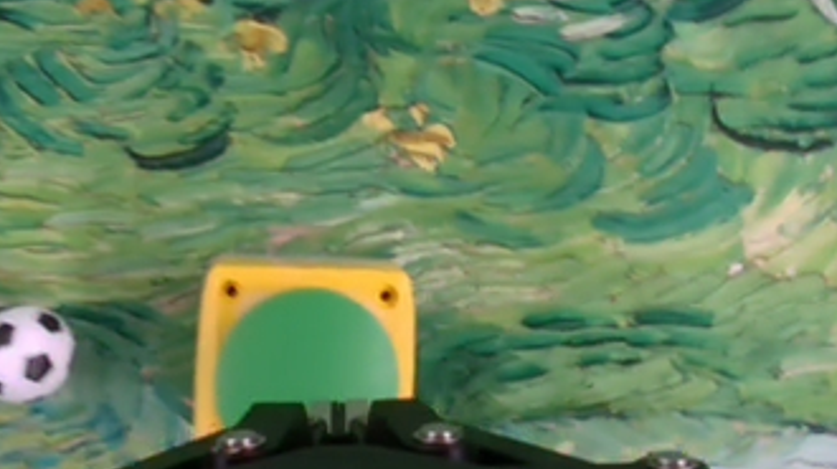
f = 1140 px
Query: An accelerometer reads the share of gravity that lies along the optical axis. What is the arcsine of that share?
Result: 83 deg
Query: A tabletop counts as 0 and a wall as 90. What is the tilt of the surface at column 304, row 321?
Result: 8 deg
